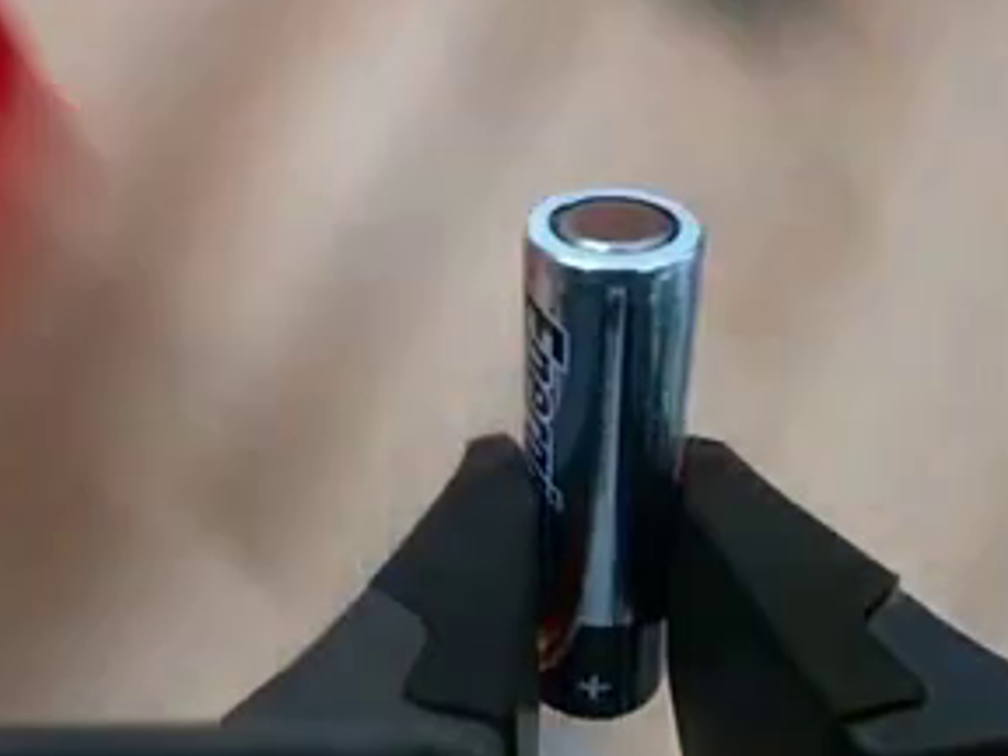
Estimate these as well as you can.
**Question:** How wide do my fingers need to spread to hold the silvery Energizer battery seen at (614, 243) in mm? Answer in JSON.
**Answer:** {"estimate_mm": 12}

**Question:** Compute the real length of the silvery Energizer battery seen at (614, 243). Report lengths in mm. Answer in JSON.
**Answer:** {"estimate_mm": 45}

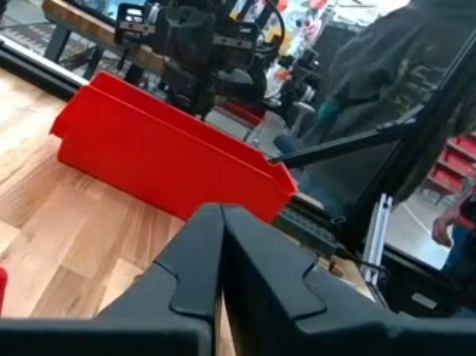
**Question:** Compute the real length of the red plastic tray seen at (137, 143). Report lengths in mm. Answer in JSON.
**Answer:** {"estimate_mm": 279}

